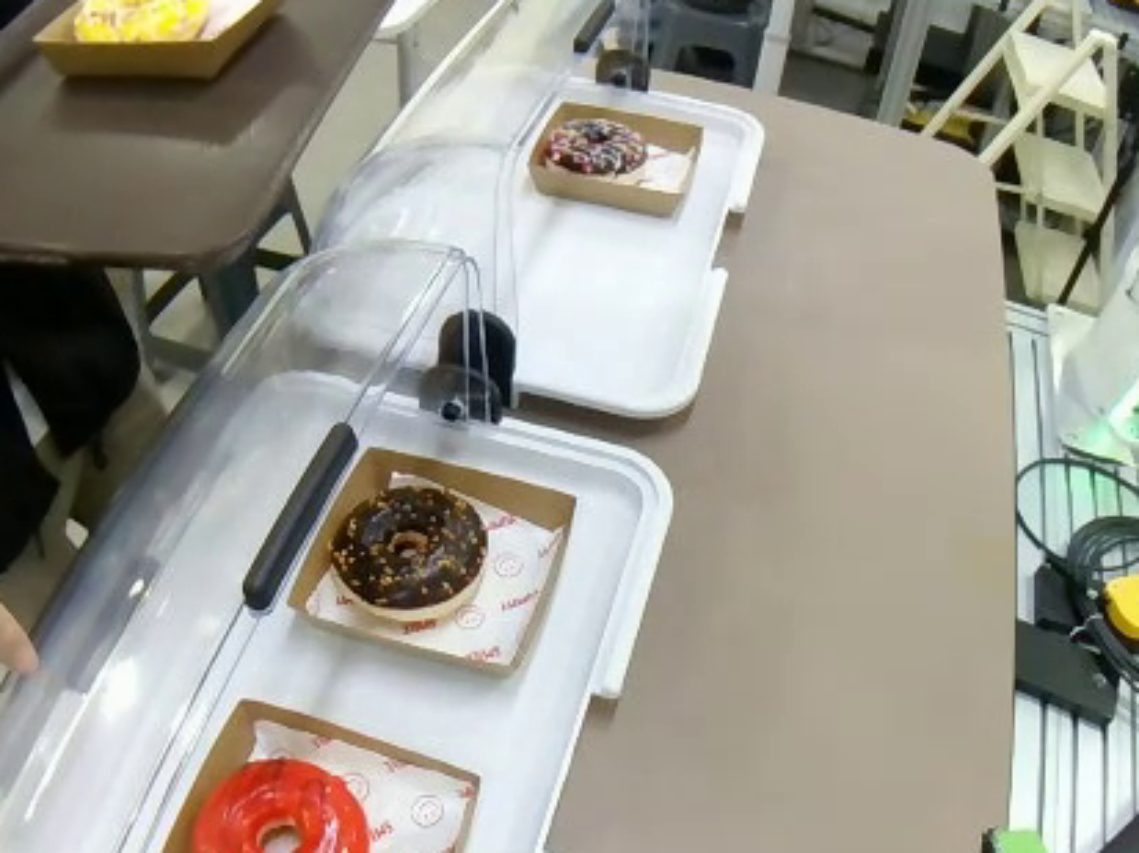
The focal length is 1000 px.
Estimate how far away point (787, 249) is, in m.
0.85
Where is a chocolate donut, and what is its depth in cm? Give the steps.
Location: (412, 545)
Edges: (332, 553), (484, 553)
Size in pixels = 484 - 332 = 152 px
True size ~ 9.2 cm
Distance = focal length * true size / size in pixels = 1000 * 9.2 / 152 = 60.5 cm
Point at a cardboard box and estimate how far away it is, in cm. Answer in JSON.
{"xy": [552, 180], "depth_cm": 83.3}
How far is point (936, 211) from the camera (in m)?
0.92
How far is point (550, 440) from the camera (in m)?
0.66
